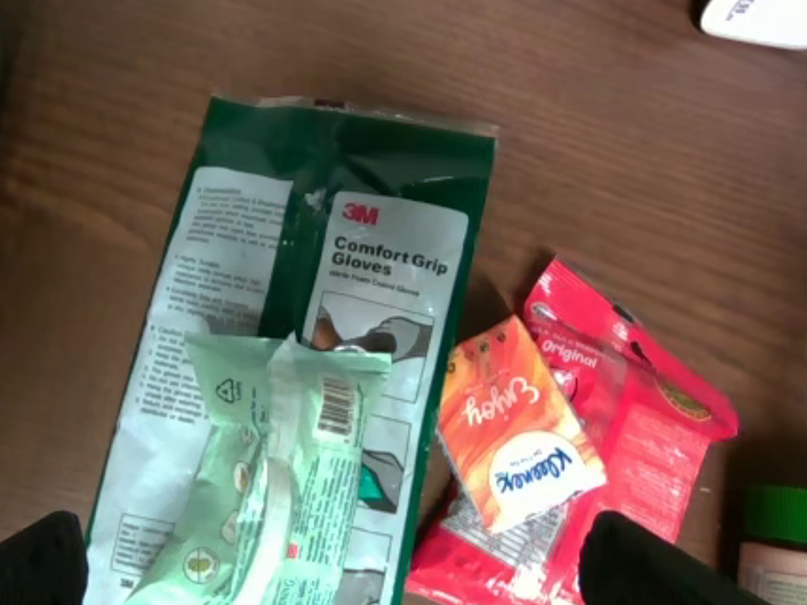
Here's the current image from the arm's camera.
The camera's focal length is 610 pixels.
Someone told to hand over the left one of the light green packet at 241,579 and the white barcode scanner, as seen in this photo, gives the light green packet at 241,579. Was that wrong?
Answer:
no
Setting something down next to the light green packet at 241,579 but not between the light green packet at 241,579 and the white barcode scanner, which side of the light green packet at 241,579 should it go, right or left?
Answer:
left
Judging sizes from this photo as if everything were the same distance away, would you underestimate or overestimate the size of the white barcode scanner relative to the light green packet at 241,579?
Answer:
underestimate
